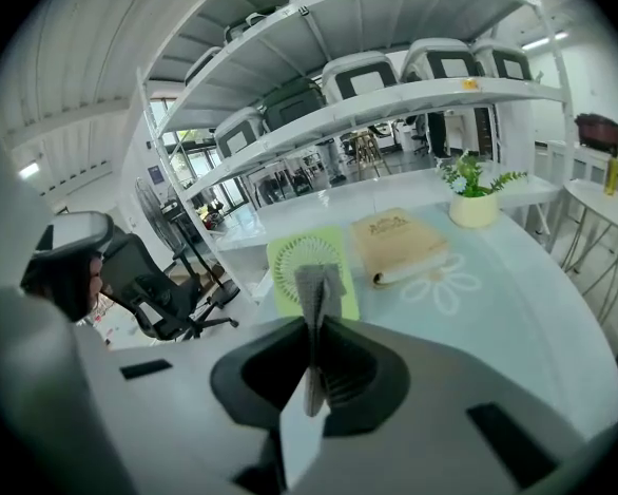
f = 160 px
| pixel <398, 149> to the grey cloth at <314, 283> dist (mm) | 5811 |
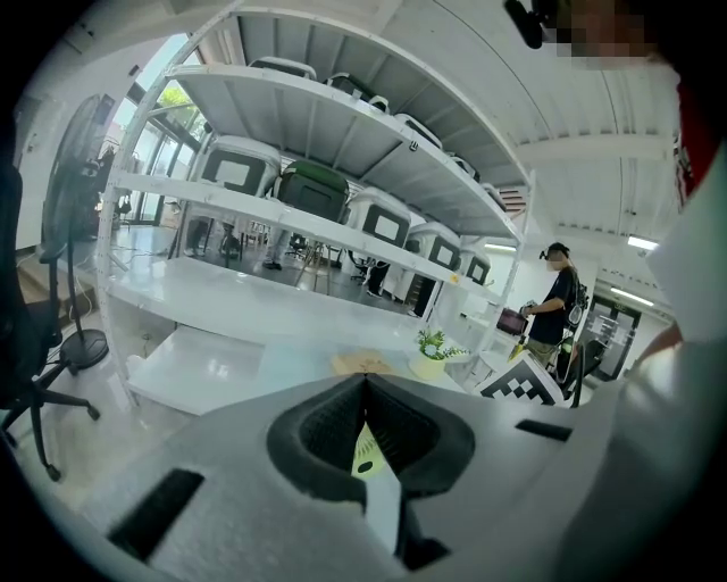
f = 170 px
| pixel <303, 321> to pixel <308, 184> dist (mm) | 552 |
